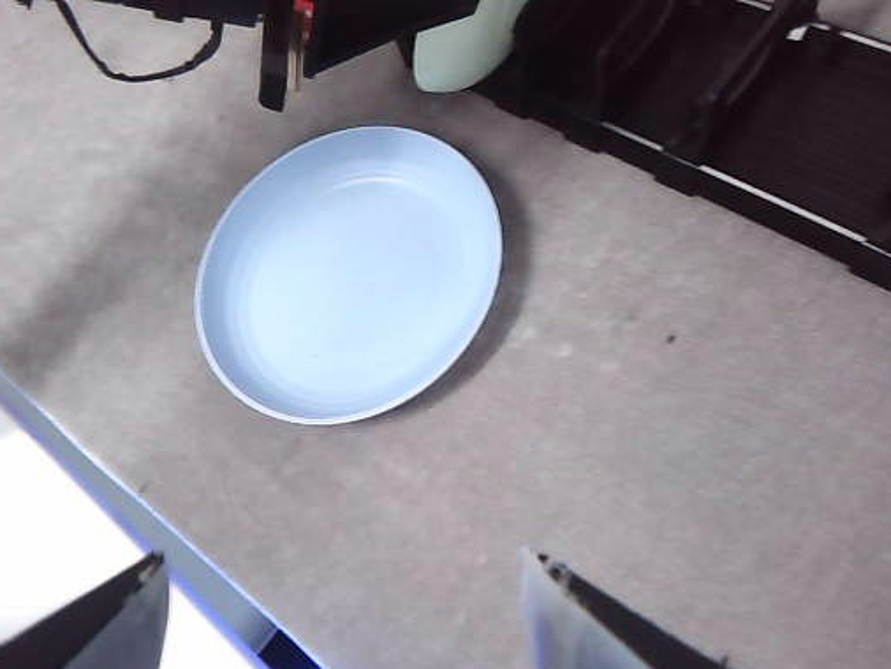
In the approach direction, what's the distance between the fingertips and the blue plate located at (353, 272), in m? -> ~0.393 meters
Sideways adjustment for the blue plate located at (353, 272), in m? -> left: 0.004 meters
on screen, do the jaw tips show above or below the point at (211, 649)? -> above
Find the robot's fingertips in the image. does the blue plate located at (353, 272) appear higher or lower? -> higher
